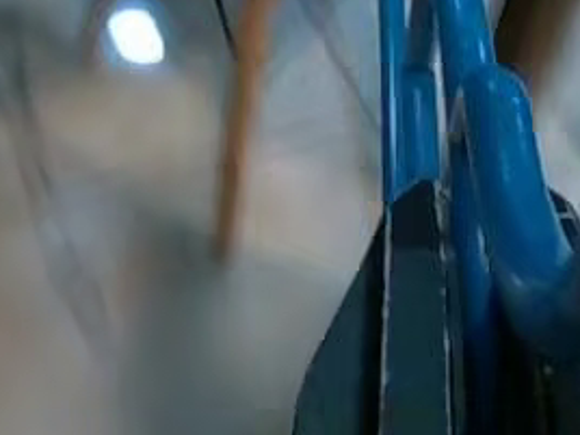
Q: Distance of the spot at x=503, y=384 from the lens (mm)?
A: I'd estimate 75 mm.
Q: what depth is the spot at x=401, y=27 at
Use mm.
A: 144 mm, roughly.
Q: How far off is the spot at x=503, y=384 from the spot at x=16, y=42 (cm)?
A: Roughly 105.8 cm.
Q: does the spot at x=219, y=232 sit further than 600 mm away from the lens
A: yep
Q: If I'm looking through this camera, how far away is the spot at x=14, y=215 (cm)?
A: Roughly 94.0 cm.
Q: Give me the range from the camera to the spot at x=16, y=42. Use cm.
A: I'd say 105.5 cm.
